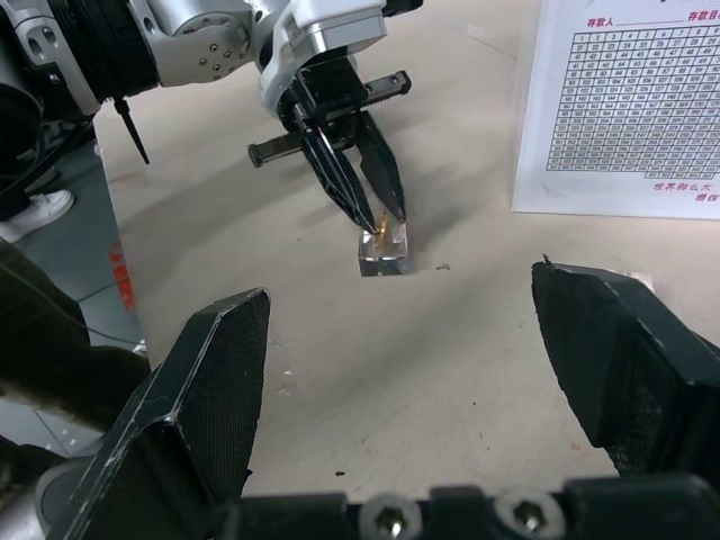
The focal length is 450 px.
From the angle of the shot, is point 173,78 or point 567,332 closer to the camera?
point 567,332

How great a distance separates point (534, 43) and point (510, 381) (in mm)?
169

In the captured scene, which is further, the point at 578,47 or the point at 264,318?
the point at 578,47

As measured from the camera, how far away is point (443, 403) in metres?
0.215

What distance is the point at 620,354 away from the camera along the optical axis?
0.068 m

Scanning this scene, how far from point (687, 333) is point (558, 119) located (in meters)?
0.202

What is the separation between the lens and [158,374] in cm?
6.6

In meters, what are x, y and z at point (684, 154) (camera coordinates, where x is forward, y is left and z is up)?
(0.230, -0.175, 0.059)

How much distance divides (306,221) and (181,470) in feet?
0.824

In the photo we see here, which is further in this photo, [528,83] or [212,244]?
[212,244]

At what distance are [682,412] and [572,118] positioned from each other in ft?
0.694

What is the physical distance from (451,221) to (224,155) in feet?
0.653

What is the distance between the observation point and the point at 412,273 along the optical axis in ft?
0.878

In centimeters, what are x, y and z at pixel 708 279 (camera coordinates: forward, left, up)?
(25.0, -20.4, -0.7)

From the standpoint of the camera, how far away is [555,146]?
0.804 feet

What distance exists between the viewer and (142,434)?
5.7 centimetres

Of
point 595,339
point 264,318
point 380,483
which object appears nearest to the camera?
point 595,339

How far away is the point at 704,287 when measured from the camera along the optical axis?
0.809 ft

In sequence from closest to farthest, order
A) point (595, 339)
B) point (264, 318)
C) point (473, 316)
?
point (595, 339), point (264, 318), point (473, 316)

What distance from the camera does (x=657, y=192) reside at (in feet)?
0.814

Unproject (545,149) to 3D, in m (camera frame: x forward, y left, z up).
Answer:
(0.248, -0.108, 0.067)

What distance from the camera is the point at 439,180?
1.052 feet

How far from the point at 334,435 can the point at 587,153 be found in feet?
0.664
